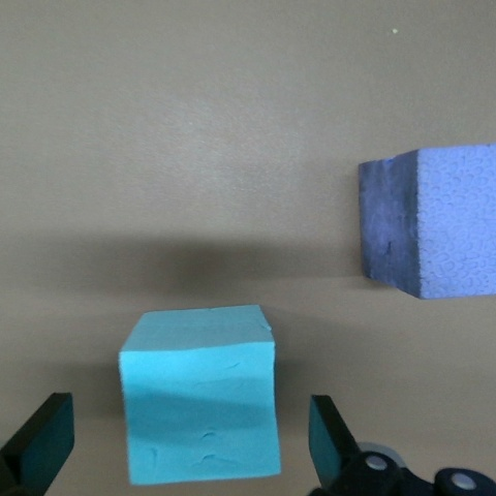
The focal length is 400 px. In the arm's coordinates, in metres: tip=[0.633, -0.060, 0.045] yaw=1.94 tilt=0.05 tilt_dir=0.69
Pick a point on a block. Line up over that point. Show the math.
Block: pixel (197, 367)
Going straight down, the gripper lands at: (193, 403)
Offset right in the image ≈ 0.002 m
Offset up in the image ≈ 0.017 m
Image right, in the arm's axes = (cos(yaw), sin(yaw)) = (cos(1.94), sin(1.94)) = (-0.361, 0.933)
Image up, in the arm's axes = (-sin(yaw), cos(yaw)) = (-0.933, -0.361)
Move = offset right × image right + offset up × image up = 0.002 × (-0.361, 0.933) + 0.017 × (-0.933, -0.361) = (-0.017, -0.004) m
Goal = tip + move = (0.633, -0.060) + (-0.017, -0.004) = (0.616, -0.064) m
Distance to move = √((-0.017)² + (-0.004)²) = 0.017 m
Already lined up (within 0.02 m)? 0.017 < 0.02, so yes
